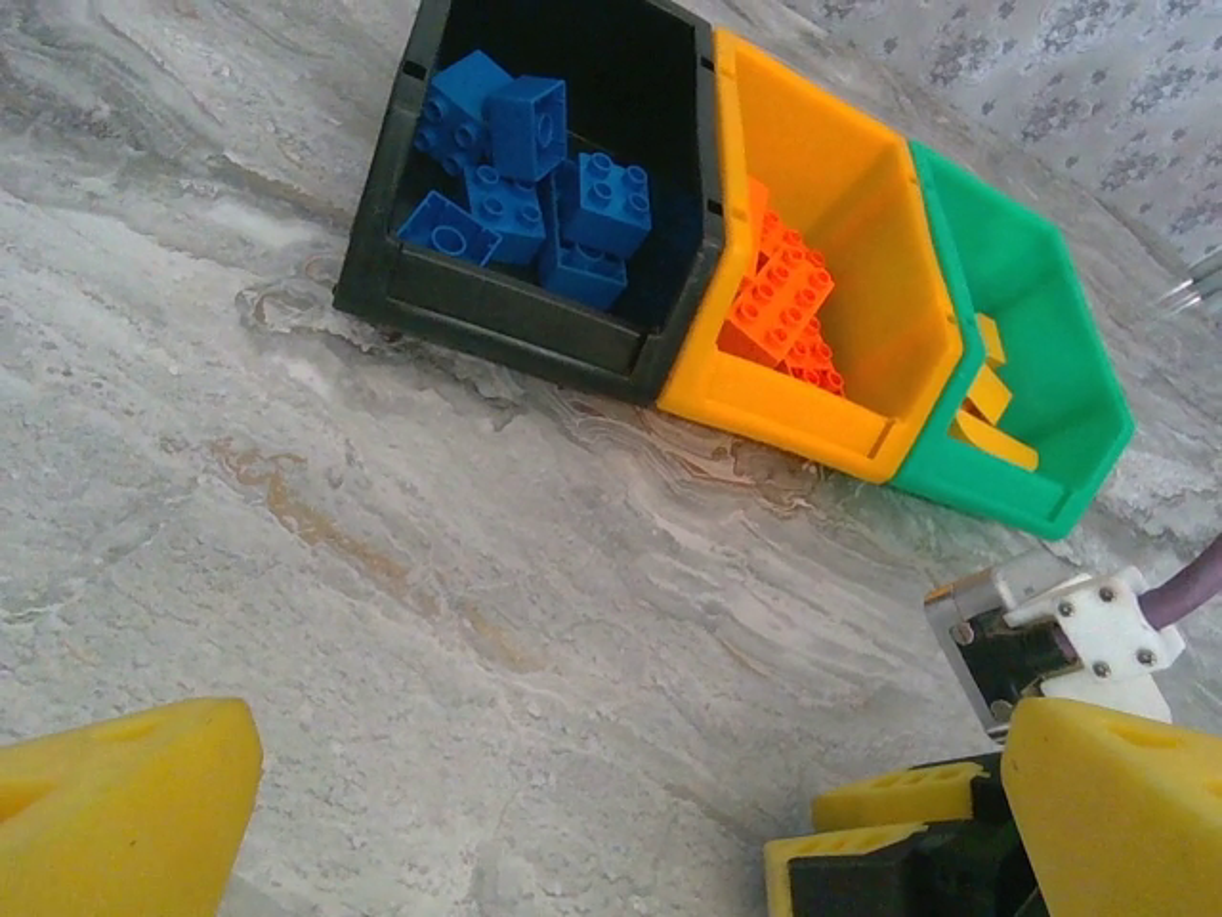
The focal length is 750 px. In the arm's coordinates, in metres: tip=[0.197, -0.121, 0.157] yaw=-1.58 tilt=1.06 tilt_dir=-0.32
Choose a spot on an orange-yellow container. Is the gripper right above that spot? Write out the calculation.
Orange-yellow container: pixel (837, 172)
Going straight down, the gripper lands at: (373, 828)
Gap right in the image ≈ 0.172 m
Gap up in the image ≈ 0.313 m
Image right, in the arm's axes = (cos(yaw), sin(yaw)) = (cos(-1.58), sin(-1.58)) = (-0.009, -1.000)
Image up, in the arm's axes = (-sin(yaw), cos(yaw)) = (1.000, -0.009)
Move = gap right * image right + gap up * image up = 0.172 * (-0.009, -1.000) + 0.313 * (1.000, -0.009) = (0.311, -0.175) m
Target = tip + move = (0.197, -0.121) + (0.311, -0.175) = (0.508, -0.296) m
Distance to move = sqrt(0.311^2 + (-0.175)^2) = 0.357 m
Lined up (within 0.02 m)? 0.357 >= 0.02, so no
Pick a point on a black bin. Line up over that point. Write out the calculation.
Black bin: pixel (634, 58)
Going straight down, the gripper lands at: (373, 828)
Gap right in the image ≈ 0.050 m
Gap up in the image ≈ 0.316 m
Image right, in the arm's axes = (cos(yaw), sin(yaw)) = (cos(-1.58), sin(-1.58)) = (-0.009, -1.000)
Image up, in the arm's axes = (-sin(yaw), cos(yaw)) = (1.000, -0.009)
Move = gap right * image right + gap up * image up = 0.050 * (-0.009, -1.000) + 0.316 * (1.000, -0.009) = (0.316, -0.053) m
Target = tip + move = (0.197, -0.121) + (0.316, -0.053) = (0.513, -0.174) m
Distance to move = sqrt(0.316^2 + (-0.053)^2) = 0.320 m
Lined up before moving (within 0.02 m)? 0.320 >= 0.02, so no
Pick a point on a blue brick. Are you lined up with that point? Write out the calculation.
Blue brick: pixel (527, 113)
Going straight down, the gripper lands at: (373, 828)
Gap right in the image ≈ 0.004 m
Gap up in the image ≈ 0.244 m
Image right, in the arm's axes = (cos(yaw), sin(yaw)) = (cos(-1.58), sin(-1.58)) = (-0.009, -1.000)
Image up, in the arm's axes = (-sin(yaw), cos(yaw)) = (1.000, -0.009)
Move = gap right * image right + gap up * image up = 0.004 * (-0.009, -1.000) + 0.244 * (1.000, -0.009) = (0.244, -0.006) m
Target = tip + move = (0.197, -0.121) + (0.244, -0.006) = (0.441, -0.127) m
Distance to move = sqrt(0.244^2 + (-0.006)^2) = 0.244 m
Lined up (within 0.02 m)? 0.244 >= 0.02, so no
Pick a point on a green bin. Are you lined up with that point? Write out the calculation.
Green bin: pixel (1007, 266)
Going straight down, the gripper lands at: (373, 828)
Gap right in the image ≈ 0.300 m
Gap up in the image ≈ 0.305 m
Image right, in the arm's axes = (cos(yaw), sin(yaw)) = (cos(-1.58), sin(-1.58)) = (-0.009, -1.000)
Image up, in the arm's axes = (-sin(yaw), cos(yaw)) = (1.000, -0.009)
Move = gap right * image right + gap up * image up = 0.300 * (-0.009, -1.000) + 0.305 * (1.000, -0.009) = (0.302, -0.303) m
Target = tip + move = (0.197, -0.121) + (0.302, -0.303) = (0.499, -0.424) m
Distance to move = sqrt(0.302^2 + (-0.303)^2) = 0.428 m
Lined up (within 0.02 m)? 0.428 >= 0.02, so no
